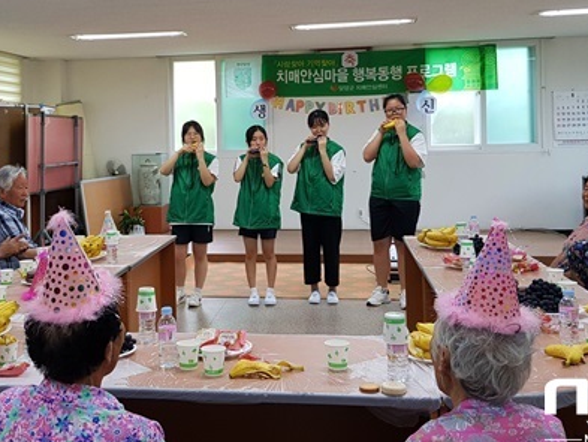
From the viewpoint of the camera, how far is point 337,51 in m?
8.60

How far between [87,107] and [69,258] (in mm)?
8189

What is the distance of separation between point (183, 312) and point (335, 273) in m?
1.29

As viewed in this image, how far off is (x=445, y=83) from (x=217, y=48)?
2777 millimetres

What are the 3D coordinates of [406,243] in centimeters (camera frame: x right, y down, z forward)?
(72, 14, 451)

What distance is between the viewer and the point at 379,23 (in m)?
6.87

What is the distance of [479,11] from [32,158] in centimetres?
487

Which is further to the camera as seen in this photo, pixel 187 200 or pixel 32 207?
pixel 32 207

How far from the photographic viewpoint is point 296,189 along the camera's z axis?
5.63 metres

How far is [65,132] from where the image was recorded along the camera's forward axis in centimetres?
824

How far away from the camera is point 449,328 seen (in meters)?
1.45

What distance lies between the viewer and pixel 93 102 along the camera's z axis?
9.18 metres

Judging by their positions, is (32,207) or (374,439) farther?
(32,207)

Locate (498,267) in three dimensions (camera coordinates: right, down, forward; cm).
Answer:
(44, 10, 152)

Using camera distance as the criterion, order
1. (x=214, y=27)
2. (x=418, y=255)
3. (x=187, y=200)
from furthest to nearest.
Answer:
(x=214, y=27), (x=187, y=200), (x=418, y=255)

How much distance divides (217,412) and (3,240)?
89.1 inches

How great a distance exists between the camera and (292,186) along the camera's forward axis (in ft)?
29.6

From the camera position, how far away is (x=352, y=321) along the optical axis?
5199 mm

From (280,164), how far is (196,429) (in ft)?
11.9

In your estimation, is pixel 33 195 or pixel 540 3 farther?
pixel 33 195

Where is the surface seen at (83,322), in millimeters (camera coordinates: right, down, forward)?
(-443, 214, 1421)

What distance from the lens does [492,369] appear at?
139cm

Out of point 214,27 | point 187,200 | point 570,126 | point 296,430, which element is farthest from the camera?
point 570,126
